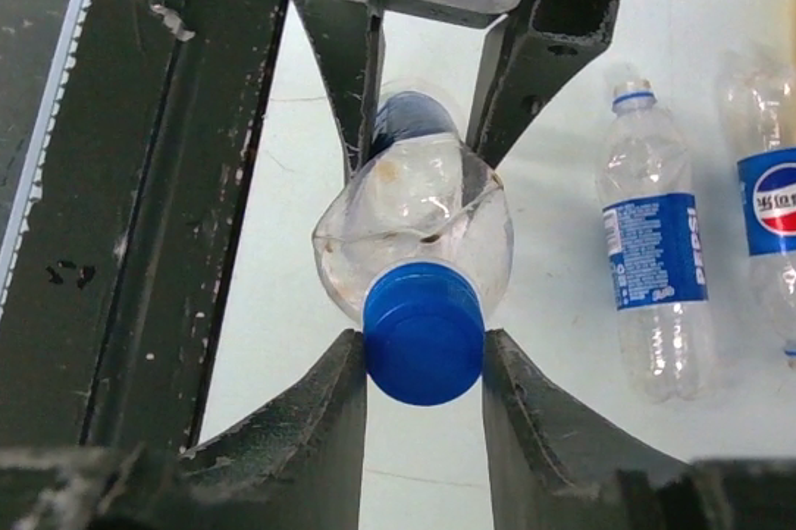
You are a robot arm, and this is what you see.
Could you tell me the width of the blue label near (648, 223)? 60 millimetres
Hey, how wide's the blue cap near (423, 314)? 26 millimetres
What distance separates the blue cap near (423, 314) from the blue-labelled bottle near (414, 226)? 55 millimetres
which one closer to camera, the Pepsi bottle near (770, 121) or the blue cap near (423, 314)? the blue cap
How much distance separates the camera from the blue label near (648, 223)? 434 millimetres
